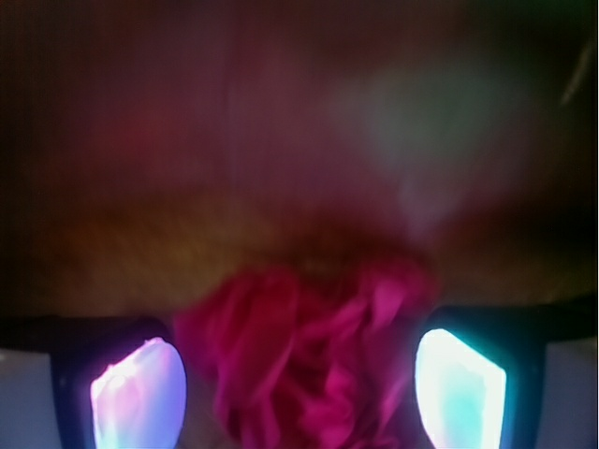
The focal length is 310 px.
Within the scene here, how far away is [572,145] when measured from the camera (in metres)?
0.088

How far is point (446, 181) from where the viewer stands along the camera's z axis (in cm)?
8.7

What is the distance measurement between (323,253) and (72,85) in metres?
0.083

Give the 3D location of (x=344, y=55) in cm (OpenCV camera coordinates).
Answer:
(1.6, -4.7, 8.3)

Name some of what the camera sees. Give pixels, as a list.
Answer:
- red paper [310, 365]

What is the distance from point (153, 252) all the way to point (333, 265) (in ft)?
0.164

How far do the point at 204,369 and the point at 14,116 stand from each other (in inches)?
3.43

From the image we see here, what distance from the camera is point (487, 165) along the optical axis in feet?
0.285

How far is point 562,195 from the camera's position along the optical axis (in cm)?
8.8

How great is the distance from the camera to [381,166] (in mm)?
86

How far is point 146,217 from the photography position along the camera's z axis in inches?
3.29

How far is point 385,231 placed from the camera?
0.286 ft

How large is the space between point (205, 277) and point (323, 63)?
0.067 metres

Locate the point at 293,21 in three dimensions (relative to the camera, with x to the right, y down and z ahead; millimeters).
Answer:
(2, -56, 81)

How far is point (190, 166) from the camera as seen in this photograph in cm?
8.4
